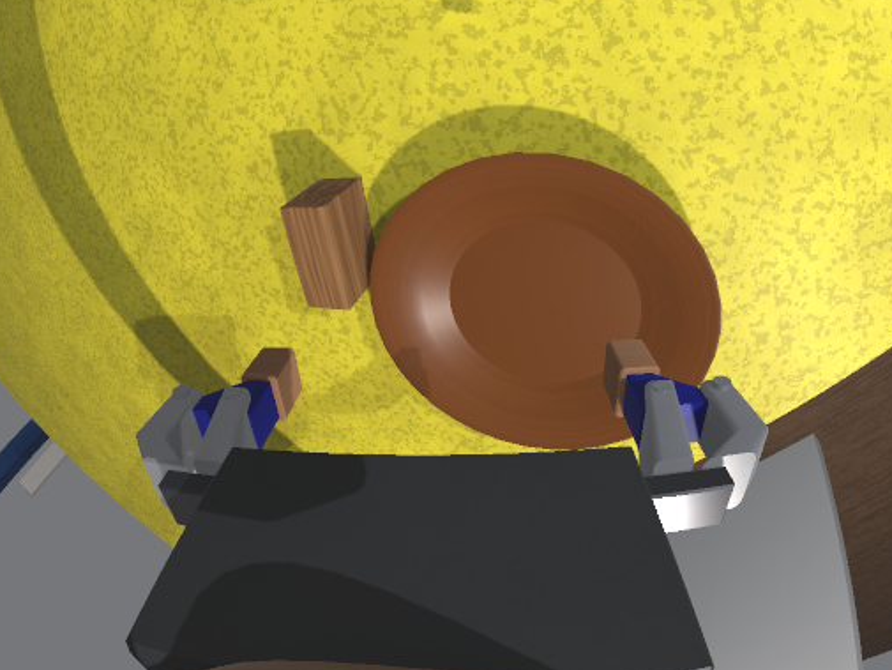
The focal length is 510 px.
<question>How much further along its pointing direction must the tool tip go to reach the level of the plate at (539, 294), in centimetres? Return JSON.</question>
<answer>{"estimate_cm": 13.6}</answer>
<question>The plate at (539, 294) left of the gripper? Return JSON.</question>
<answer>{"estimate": false}</answer>
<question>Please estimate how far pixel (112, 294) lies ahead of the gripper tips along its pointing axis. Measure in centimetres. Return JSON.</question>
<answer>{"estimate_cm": 25.6}</answer>
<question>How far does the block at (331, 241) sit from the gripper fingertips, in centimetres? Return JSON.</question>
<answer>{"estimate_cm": 13.5}</answer>
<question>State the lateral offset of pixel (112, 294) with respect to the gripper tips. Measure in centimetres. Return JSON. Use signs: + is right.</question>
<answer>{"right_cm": -34.7}</answer>
